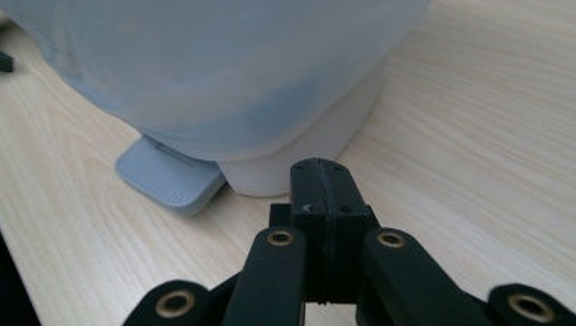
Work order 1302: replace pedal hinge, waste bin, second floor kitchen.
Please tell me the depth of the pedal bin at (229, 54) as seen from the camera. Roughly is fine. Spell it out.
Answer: eleven centimetres
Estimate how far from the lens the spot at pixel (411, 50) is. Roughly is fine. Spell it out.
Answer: twenty-eight centimetres
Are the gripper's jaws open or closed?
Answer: The gripper's jaws are closed.
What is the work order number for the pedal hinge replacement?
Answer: 1302
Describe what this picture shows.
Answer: A black gripper points towards the lower part of a pale bin with a grey foot pedal, standing on a light wood-grain surface.
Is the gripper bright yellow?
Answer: No, it is black.
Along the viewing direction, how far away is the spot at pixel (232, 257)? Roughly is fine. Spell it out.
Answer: nineteen centimetres
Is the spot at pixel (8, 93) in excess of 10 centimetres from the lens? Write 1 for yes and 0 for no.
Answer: 1
